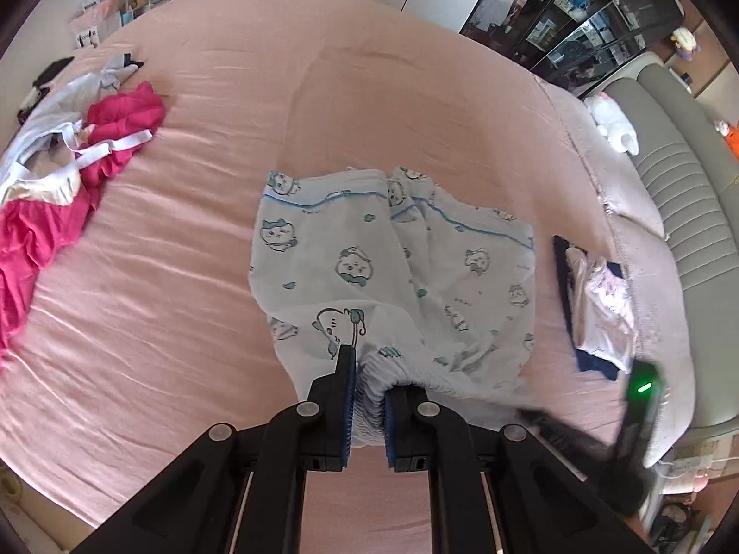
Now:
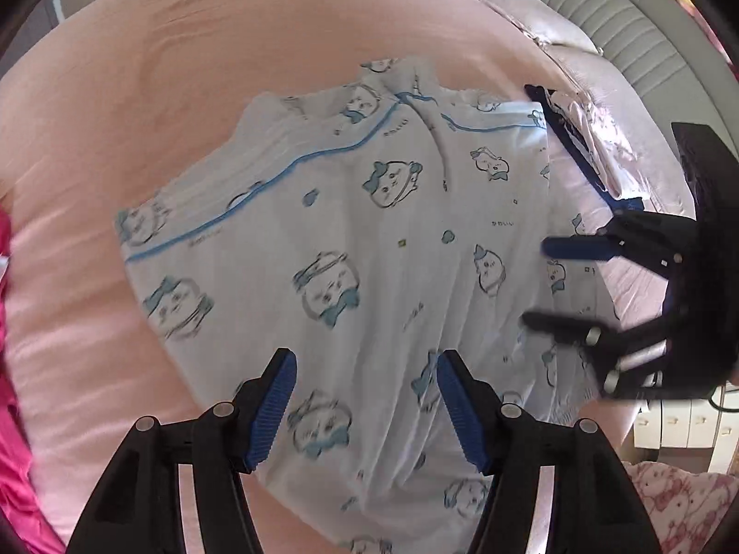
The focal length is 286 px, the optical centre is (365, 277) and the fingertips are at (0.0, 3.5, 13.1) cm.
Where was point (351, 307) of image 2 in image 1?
[360, 285]
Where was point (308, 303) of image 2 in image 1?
[339, 264]
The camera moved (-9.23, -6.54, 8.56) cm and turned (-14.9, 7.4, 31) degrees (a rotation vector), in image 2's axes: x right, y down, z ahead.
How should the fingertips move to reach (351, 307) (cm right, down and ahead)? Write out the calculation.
Same point in image 1: (360, 285)
Lens distortion: small
Without the rotation = (360, 285) rotated by (14.9, -7.4, -31) degrees = (309, 224)
Shift in y = 224 − 307 = -83 px
Pixels from centre = 224 − 277 = -53 px
Depth = (focal length × move down − pixels from centre × move ahead) ÷ shift = (286 × (-6.54) − (-53) × 8.56) ÷ (-83) = (-1870.44 − (-453.68)) ÷ (-83) = -1416.76 ÷ (-83) = 17.1 cm
Right of the camera = (x − centre x) × depth ÷ focal length = (351 − 365) × 17.1 ÷ 286 = -0.8 cm
Down from the camera = (y − centre y) × depth ÷ focal length = (307 − 277) × 17.1 ÷ 286 = 1.8 cm
From the fingertips = (right, down, depth) − fingertips = (-0.8, 1.8, 17.1) − (0.0, 3.5, 13.1) = (-0.8, -1.7, 4.0) cm
Between the fingers? no
